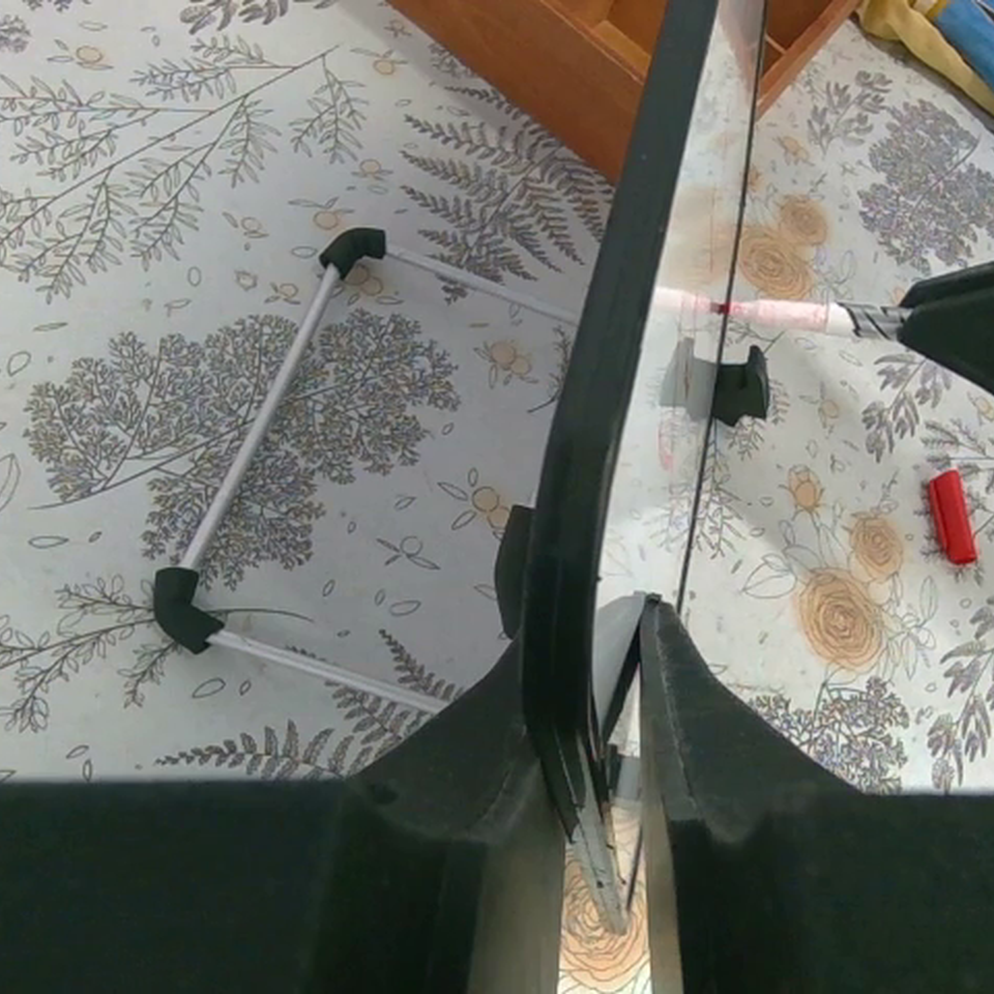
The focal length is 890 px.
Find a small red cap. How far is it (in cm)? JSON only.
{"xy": [953, 527], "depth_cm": 38.2}
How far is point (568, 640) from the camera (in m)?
0.085
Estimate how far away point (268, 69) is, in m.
0.335
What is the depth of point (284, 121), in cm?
32.9
